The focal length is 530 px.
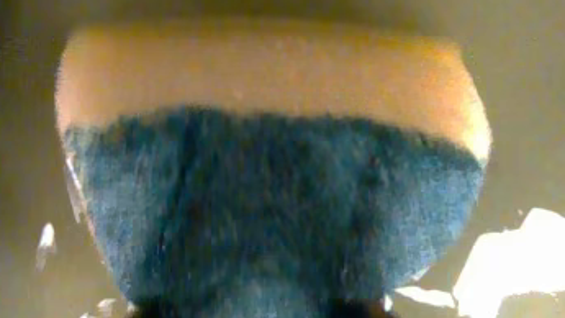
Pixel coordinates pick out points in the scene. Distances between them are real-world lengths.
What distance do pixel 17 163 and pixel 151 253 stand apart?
0.034 m

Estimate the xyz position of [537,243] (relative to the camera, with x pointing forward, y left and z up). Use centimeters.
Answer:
(10.0, -4.7, -1.5)

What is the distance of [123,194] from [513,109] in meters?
0.061

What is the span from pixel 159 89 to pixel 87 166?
0.013 meters

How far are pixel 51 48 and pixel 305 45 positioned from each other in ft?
0.127

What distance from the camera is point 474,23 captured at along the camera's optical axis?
0.079m

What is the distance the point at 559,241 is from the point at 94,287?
8.7 cm

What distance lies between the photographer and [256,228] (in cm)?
7.1

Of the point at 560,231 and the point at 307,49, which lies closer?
the point at 307,49

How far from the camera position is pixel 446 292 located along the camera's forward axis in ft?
0.345

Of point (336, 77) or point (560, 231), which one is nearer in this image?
point (336, 77)

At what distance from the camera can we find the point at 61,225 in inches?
3.76

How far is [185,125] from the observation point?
6.6cm

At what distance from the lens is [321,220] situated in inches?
2.79

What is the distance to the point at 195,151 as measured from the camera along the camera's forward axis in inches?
2.63

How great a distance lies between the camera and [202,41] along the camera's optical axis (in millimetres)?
75

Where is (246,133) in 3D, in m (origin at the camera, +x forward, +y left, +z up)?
(0.066, 0.005, 0.003)

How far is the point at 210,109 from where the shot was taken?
0.215 feet

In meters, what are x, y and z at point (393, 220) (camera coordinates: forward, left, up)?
(0.072, -0.015, -0.008)

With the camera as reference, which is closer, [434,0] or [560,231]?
[434,0]
